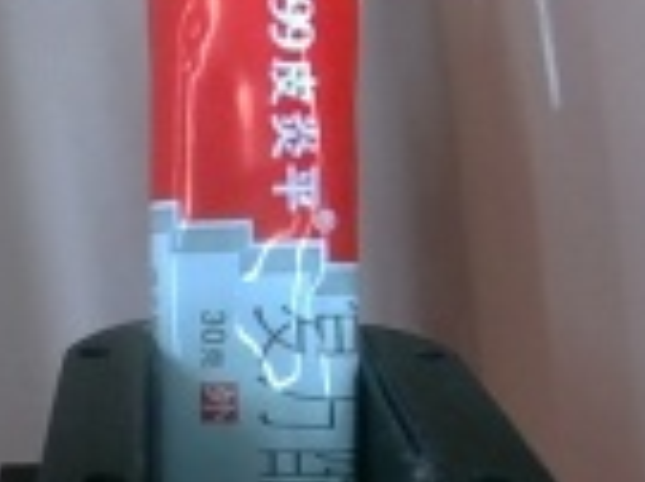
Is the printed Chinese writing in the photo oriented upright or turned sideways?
The writing is turned sideways.

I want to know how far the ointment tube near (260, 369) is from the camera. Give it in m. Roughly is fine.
0.09 meters

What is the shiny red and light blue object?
It appears to be an ointment tube with Chinese lettering.

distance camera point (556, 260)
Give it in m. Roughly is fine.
0.18 meters

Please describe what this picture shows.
A shiny red and light blue tube-like package with Chinese lettering is positioned between two dark gripper jaws against a blurred grey and brownish background.

